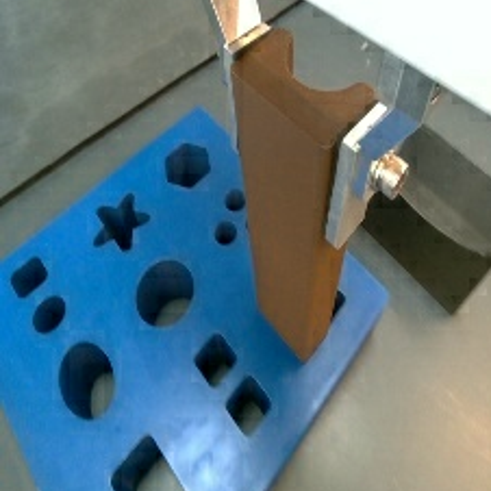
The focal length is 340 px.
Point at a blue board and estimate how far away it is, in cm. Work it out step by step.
Location: (216, 392)
Endpoints: (41, 230), (284, 466)
Span in pixels = sqrt((284 - 41)**2 + (466 - 230)**2) = 339 px
Actual span ~ 23.5 cm
Distance from the camera = focal length * actual span / span in pixels = 340 * 23.5 / 339 = 23.6 cm
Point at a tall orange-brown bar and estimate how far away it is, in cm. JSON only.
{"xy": [290, 133], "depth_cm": 12.2}
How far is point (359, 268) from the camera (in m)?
0.268
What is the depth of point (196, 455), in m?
0.209
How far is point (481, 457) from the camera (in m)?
0.258
